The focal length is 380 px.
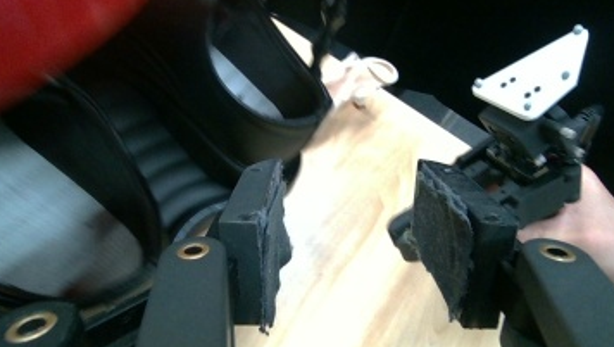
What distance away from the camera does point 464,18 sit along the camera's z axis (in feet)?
3.976

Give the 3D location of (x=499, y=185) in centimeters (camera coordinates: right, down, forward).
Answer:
(14.2, 0.9, 27.3)

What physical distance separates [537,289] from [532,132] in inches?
8.41

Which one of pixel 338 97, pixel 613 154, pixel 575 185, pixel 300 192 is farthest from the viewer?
pixel 613 154

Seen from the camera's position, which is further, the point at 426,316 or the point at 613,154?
the point at 613,154

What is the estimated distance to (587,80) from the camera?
3.664 feet

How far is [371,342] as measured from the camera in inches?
13.87

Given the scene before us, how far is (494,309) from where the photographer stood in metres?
0.080

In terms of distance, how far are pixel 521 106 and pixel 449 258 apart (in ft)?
0.628

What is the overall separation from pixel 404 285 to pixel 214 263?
14.46 inches

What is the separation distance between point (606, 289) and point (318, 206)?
1.236ft

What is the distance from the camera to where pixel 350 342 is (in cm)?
34.7

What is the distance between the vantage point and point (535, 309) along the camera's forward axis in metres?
0.063

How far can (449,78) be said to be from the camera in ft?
4.434

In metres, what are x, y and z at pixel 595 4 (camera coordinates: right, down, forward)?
(0.783, -0.458, 1.009)

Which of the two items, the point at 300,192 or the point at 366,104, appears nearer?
the point at 300,192

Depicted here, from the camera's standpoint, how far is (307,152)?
48.2cm

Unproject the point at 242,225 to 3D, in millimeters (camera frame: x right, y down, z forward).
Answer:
(-13, 11, 77)

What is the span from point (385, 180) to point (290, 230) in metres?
0.154

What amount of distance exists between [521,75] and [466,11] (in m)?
1.123

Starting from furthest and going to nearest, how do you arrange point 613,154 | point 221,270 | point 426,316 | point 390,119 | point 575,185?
1. point 613,154
2. point 390,119
3. point 426,316
4. point 575,185
5. point 221,270

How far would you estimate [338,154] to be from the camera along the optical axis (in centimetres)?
49.5

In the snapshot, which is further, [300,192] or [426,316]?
[300,192]
